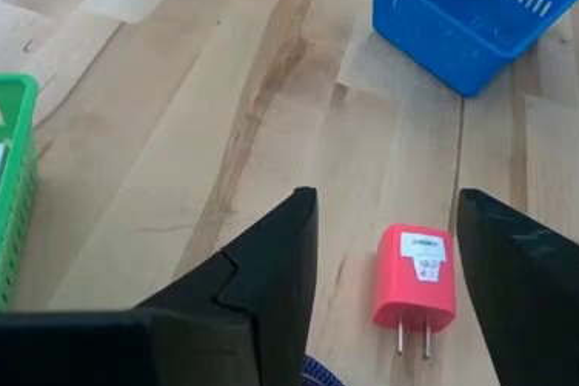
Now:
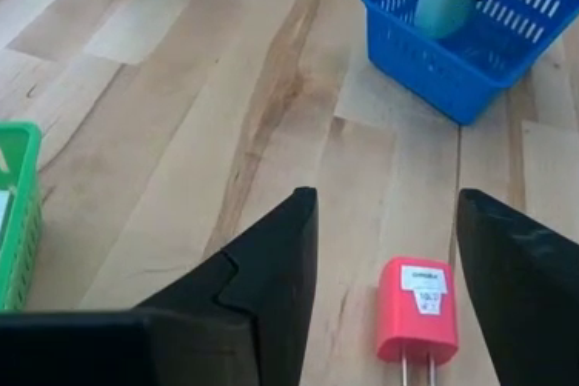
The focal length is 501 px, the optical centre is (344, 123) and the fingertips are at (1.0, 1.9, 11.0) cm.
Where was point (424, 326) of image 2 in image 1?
[421, 293]
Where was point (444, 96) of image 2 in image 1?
[448, 66]
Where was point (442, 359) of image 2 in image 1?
[439, 325]
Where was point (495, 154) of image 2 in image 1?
[497, 127]
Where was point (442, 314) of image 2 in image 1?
[441, 281]
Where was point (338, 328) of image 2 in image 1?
[334, 292]
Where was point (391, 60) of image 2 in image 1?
[397, 28]
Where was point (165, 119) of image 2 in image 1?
[165, 79]
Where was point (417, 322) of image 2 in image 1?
[415, 288]
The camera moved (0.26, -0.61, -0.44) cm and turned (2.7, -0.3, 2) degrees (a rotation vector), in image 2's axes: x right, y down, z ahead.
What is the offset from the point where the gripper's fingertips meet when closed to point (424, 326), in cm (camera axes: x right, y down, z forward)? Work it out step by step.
Same point in image 1: (421, 293)
Lens distortion: small
Without the rotation = (421, 293) rotated by (-2.7, 0.3, -2) degrees = (431, 317)
Disparity in y = 317 - 326 = -9 px, too small to triangulate
Estimated depth ≈ 21.0 cm
Right of the camera = (x - centre x) * depth / focal length = (424 - 344) * 21.0 / 501 = 3.4 cm
Down from the camera = (y - centre y) * depth / focal length = (326 - 123) * 21.0 / 501 = 8.5 cm
From the fingertips = (right, down, depth) - fingertips = (3.4, 8.5, 21.0) - (1.0, 1.9, 11.0) = (2.4, 6.6, 10.0) cm
Between the fingers? no
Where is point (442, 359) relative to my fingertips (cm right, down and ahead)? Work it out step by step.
Same point in image 1: (439, 325)
Lens distortion: small
Without the rotation = (439, 325) rotated by (-2.7, 0.3, -2) degrees = (451, 350)
Disparity in x = 451 - 442 = 9 px, too small to triangulate
Estimated depth ≈ 22.3 cm
Right of the camera = (x - centre x) * depth / focal length = (442 - 344) * 22.3 / 501 = 4.4 cm
Down from the camera = (y - centre y) * depth / focal length = (359 - 123) * 22.3 / 501 = 10.5 cm
From the fingertips = (right, down, depth) - fingertips = (4.4, 10.5, 22.3) - (1.0, 1.9, 11.0) = (3.4, 8.6, 11.3) cm
Between the fingers? no
